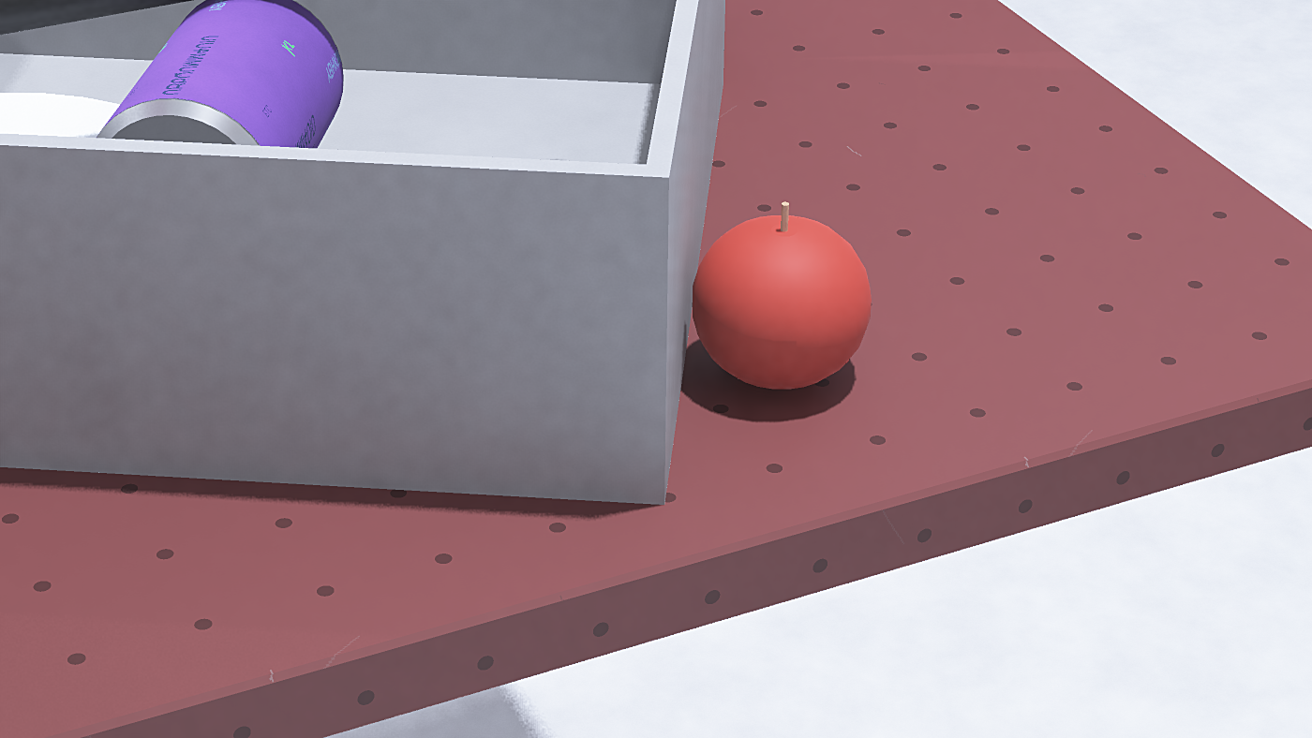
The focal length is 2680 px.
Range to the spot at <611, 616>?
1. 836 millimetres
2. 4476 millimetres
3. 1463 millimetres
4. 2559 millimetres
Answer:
1
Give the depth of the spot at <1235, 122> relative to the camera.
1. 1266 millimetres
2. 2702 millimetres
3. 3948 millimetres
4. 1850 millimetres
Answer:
2
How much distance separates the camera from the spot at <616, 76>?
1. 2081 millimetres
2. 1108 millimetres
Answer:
2
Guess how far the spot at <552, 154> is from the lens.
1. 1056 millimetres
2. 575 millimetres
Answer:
1
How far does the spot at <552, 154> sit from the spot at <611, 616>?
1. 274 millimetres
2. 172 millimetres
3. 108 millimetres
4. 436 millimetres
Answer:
1
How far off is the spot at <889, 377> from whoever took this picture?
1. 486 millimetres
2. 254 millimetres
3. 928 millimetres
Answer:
3
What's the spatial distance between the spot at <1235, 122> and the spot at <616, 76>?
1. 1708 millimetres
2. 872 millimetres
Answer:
1
